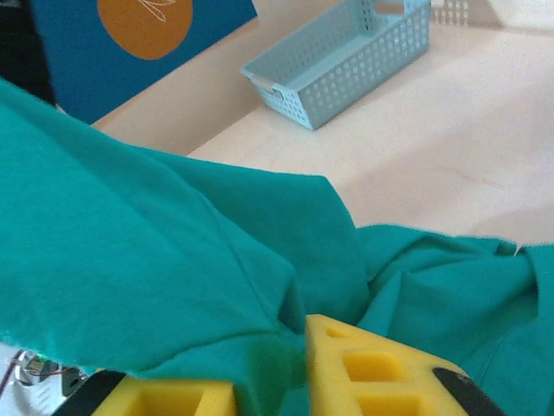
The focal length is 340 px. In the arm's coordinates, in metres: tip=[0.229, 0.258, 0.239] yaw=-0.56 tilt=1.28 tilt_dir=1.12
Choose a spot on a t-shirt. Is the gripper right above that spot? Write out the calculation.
T-shirt: pixel (156, 251)
Spot straight below the gripper: (280, 329)
Offset right in the picture ~ -0.010 m
Offset up in the picture ~ -0.001 m
Picture right, in the arm's axes = (cos(yaw), sin(yaw)) = (cos(-0.56), sin(-0.56)) = (0.847, -0.531)
Picture up, in the arm's axes = (-sin(yaw), cos(yaw)) = (0.531, 0.847)
Move = offset right * picture right + offset up * picture up = -0.010 * (0.847, -0.531) + (-0.001) * (0.531, 0.847) = (-0.009, 0.004) m
Target = tip + move = (0.229, 0.258) + (-0.009, 0.004) = (0.220, 0.262) m
Distance to move = sqrt((-0.009)**2 + 0.004**2) = 0.010 m
Lined up (within 0.02 m)? 0.010 < 0.02, so yes
